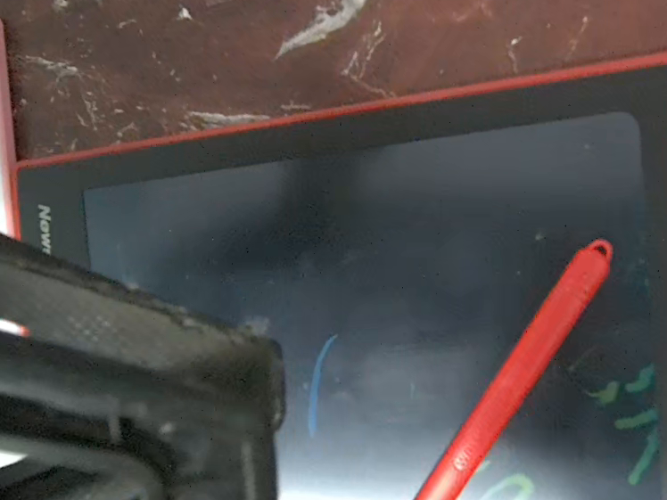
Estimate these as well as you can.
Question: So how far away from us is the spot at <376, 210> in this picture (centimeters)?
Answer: 17.4

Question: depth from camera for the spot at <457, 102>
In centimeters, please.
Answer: 16.6

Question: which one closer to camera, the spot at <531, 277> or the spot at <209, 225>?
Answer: spot at <531, 277>

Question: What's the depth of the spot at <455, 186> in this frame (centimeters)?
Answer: 16.6

